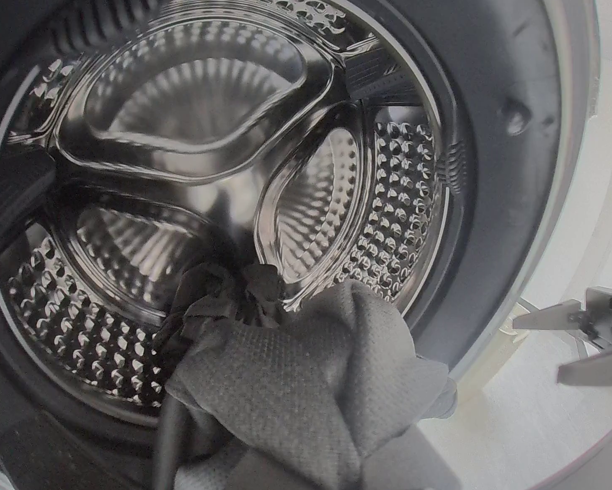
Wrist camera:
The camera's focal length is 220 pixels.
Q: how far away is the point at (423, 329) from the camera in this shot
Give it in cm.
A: 17.4 cm
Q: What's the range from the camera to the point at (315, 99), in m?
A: 0.283 m
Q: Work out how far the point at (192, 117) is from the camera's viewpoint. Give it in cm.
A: 22.6 cm
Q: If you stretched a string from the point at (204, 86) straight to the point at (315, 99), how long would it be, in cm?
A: 15.4 cm
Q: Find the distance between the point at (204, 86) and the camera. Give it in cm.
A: 21.8 cm
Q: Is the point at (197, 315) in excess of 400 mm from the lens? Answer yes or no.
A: No
